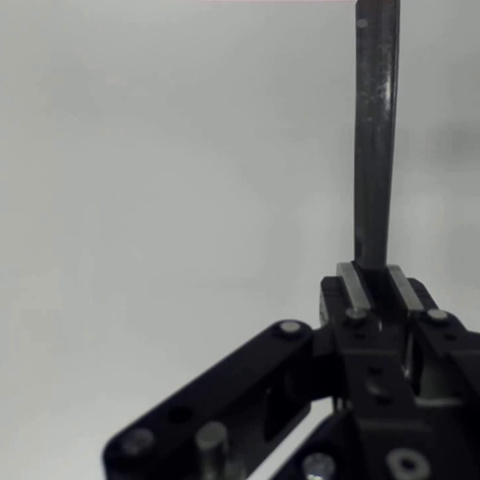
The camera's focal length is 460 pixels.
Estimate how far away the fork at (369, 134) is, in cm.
15.3
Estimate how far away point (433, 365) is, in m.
0.112
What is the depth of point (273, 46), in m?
0.229
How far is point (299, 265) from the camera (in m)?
0.231
